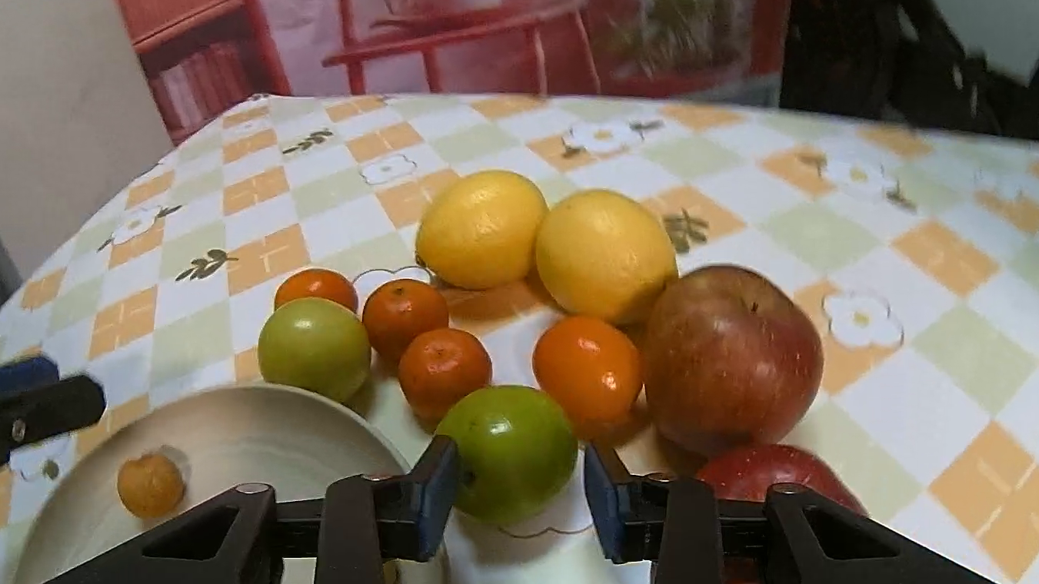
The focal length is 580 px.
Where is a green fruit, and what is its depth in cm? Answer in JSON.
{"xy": [515, 440], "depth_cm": 14.6}
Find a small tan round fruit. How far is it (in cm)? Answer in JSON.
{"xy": [148, 482], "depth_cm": 18.8}
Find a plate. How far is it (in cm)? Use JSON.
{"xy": [293, 440], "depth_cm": 21.4}
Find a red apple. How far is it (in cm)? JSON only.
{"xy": [733, 354], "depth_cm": 16.3}
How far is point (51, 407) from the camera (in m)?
0.14
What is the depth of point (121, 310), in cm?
32.6
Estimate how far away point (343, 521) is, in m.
0.08
